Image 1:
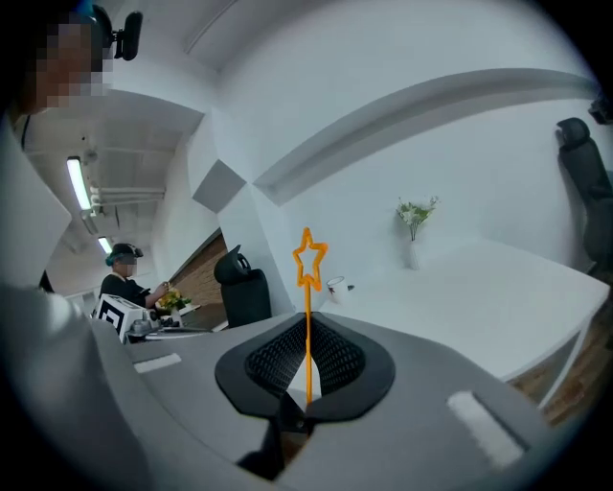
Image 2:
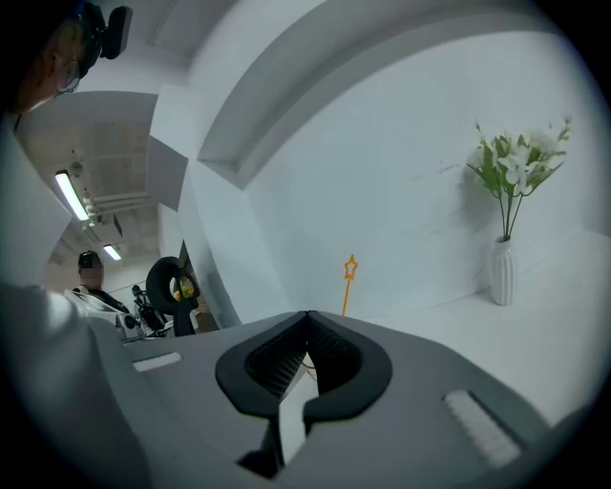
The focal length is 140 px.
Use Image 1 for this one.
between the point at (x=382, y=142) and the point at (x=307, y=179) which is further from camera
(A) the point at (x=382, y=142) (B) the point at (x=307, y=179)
(B)
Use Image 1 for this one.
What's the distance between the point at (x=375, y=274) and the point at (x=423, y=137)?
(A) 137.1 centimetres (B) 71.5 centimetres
(B)
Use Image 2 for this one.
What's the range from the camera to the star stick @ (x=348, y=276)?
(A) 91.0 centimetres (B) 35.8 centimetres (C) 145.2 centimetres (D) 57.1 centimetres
(B)
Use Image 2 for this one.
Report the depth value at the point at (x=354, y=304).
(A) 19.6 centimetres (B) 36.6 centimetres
(B)
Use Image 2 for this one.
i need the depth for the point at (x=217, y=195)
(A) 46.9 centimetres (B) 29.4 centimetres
(A)
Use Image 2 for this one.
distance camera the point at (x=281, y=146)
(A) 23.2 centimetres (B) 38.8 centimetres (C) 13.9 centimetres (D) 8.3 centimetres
(B)
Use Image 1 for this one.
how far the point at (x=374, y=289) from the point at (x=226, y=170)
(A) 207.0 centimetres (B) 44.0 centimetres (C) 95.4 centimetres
(C)
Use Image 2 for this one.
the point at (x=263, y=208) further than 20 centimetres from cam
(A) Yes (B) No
(A)
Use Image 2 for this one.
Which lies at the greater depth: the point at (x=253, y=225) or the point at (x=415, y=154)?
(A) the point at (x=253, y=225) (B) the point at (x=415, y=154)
(A)
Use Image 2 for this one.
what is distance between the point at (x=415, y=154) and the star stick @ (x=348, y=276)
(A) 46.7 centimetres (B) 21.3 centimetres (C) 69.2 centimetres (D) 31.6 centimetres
(D)
